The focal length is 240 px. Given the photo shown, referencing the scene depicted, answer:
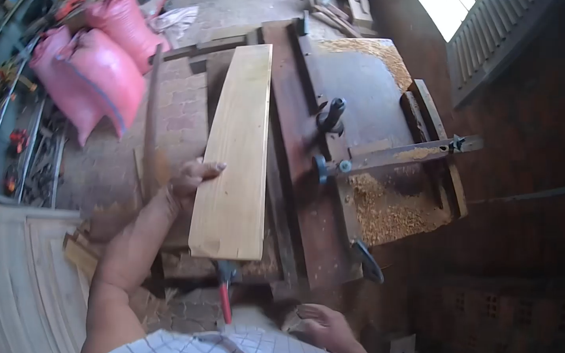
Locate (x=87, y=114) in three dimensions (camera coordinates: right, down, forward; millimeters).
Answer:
(-1516, -458, 1391)

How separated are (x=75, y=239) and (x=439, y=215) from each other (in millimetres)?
1904

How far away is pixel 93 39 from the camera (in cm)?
102.7

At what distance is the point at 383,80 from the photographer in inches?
30.89

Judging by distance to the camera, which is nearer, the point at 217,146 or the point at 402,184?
the point at 217,146

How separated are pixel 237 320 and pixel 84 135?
1.843 metres

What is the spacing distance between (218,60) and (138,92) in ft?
3.603

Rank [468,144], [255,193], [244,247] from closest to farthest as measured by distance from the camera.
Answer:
[244,247] → [255,193] → [468,144]

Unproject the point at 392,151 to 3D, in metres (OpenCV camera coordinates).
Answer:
(0.299, -0.065, 0.614)

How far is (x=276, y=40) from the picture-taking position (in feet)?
2.607

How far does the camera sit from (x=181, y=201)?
434 millimetres

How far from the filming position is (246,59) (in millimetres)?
674

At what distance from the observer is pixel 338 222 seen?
2.027 feet

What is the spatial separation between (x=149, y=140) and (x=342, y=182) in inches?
23.65

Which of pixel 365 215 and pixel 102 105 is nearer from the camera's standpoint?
pixel 365 215

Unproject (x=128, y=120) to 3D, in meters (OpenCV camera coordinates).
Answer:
(-1.120, -0.396, 1.478)

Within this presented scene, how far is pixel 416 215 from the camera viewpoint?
25.74 inches

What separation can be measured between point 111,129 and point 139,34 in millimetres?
744

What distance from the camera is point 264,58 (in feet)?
2.213

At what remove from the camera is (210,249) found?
0.369 metres

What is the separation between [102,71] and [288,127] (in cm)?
145.4

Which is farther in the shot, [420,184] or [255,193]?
[420,184]

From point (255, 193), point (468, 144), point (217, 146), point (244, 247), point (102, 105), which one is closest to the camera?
point (244, 247)
